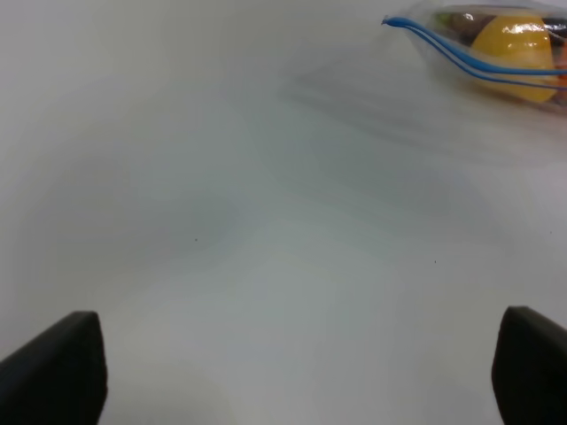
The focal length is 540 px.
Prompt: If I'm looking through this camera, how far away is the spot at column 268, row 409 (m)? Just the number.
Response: 0.357

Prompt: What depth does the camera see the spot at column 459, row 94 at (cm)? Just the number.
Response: 55.5

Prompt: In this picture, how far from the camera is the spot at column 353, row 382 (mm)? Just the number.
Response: 371

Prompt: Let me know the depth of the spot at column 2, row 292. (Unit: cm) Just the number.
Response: 40.1

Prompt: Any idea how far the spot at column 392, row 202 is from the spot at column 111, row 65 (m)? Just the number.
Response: 0.314

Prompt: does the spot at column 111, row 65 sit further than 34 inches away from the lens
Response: no

